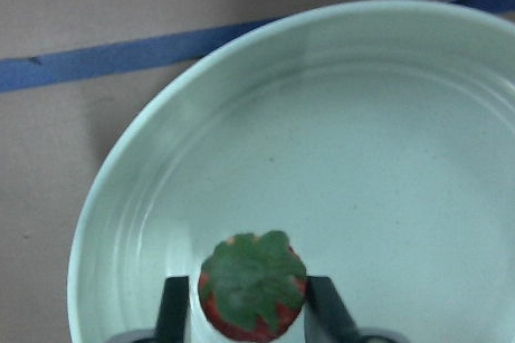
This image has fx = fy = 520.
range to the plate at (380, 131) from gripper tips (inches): 2.9
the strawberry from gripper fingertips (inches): 0.6
